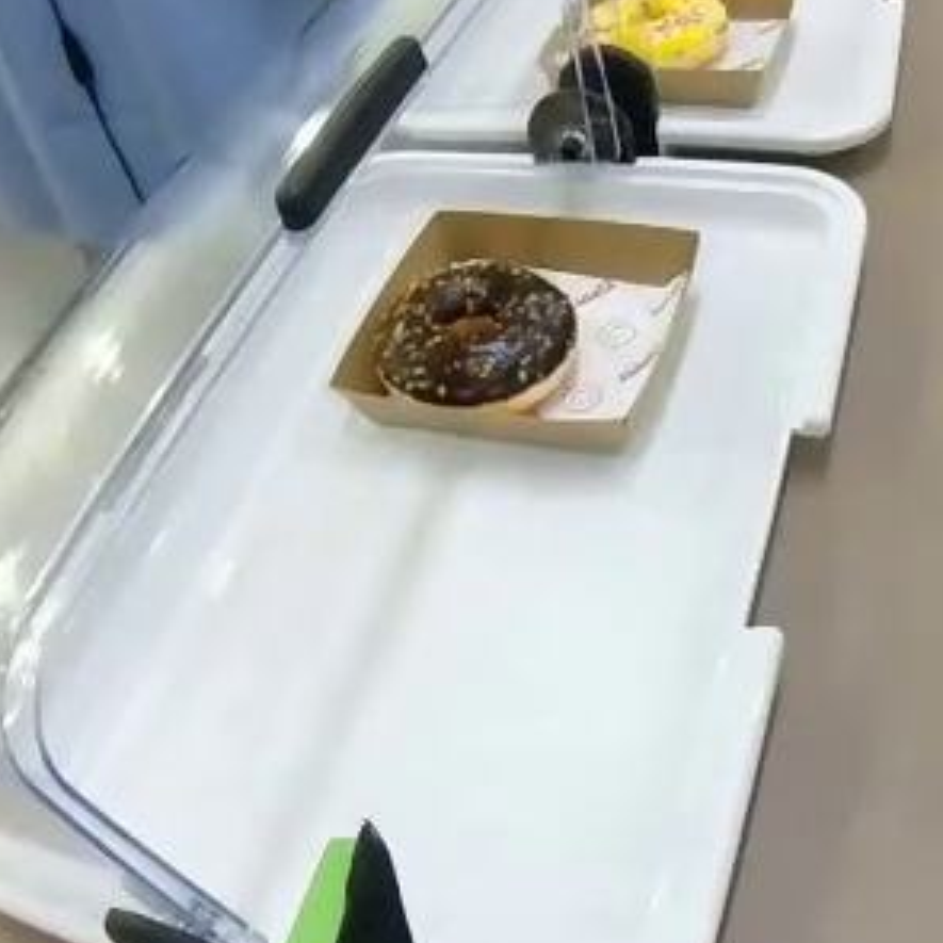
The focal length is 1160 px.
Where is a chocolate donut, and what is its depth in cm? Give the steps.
Pixel: (477, 334)
Edge pixels: (382, 328), (576, 339)
Apparent span = sqrt((576 - 382)^2 + (339 - 328)^2) = 194 px
Real span: about 9.0 cm
Depth = focal length * real span / apparent span = 1160 * 9.0 / 194 = 53.8 cm
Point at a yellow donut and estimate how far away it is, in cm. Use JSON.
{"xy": [669, 23], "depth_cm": 67.6}
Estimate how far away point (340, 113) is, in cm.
33.3
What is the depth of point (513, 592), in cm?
45.4
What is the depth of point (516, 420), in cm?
48.5
